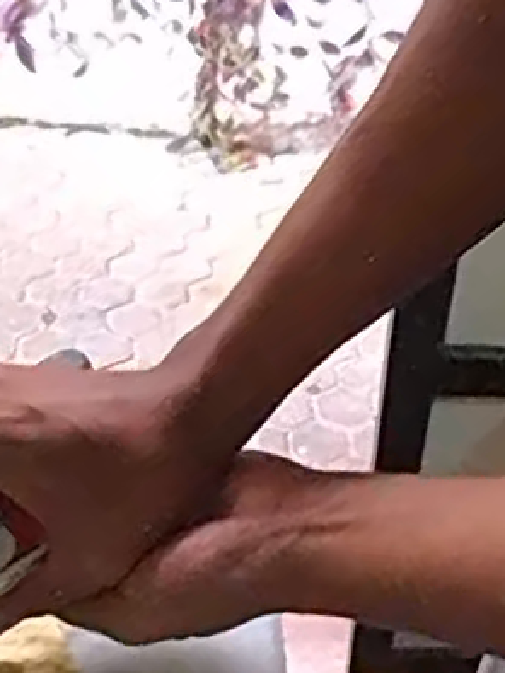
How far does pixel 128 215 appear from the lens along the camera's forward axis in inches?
97.83

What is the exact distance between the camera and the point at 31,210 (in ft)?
8.192

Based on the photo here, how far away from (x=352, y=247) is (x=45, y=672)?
0.226 m

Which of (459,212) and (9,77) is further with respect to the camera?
(9,77)

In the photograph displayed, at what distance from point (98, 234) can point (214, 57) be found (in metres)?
0.615

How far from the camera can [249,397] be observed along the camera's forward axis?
1.331ft

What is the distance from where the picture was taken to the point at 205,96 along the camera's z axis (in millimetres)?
2749

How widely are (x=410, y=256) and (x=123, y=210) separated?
214.0 cm

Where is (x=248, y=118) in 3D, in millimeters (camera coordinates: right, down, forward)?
(-6, -541, 2752)

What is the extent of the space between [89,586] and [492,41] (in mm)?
248

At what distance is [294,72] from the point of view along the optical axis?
2726mm

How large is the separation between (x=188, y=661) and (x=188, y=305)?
177.1cm

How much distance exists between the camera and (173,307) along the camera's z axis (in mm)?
2198

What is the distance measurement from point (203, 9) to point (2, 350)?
108.4cm

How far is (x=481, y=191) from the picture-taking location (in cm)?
39.2

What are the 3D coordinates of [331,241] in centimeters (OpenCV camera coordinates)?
(3.0, -3.5, 39.8)

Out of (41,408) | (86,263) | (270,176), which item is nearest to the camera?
(41,408)

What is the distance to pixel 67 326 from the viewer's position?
2.173 metres

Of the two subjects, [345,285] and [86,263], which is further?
[86,263]

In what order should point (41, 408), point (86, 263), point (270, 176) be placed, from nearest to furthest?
point (41, 408), point (86, 263), point (270, 176)

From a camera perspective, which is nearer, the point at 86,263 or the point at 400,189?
the point at 400,189

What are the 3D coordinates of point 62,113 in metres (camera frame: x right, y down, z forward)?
(-0.483, -0.562, 2.843)

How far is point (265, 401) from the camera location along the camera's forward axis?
0.409m
